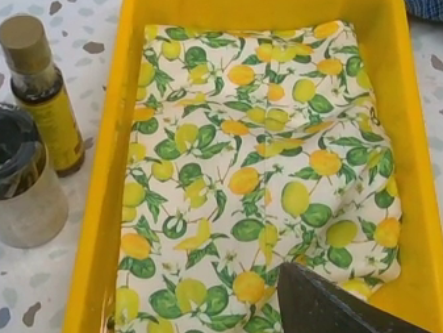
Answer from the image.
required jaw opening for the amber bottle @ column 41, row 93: 0.03m.
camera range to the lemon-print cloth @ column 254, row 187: 0.37m.
